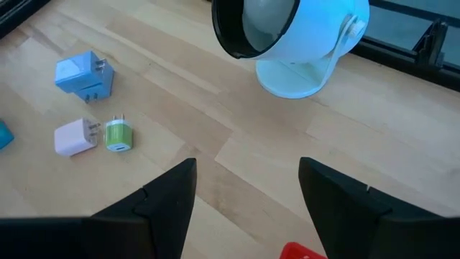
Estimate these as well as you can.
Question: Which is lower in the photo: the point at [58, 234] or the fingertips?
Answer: the point at [58, 234]

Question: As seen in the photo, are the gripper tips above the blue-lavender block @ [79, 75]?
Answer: no

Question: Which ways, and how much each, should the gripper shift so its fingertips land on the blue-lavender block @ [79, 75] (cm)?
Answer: 22 left; 1 up; 23 forward

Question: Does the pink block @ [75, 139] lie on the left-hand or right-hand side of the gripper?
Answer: left

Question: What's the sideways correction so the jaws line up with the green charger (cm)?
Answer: 16 left

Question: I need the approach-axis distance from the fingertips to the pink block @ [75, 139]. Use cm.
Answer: 19

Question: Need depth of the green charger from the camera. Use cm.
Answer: 31

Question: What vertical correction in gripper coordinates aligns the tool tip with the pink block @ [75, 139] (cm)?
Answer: 7 down

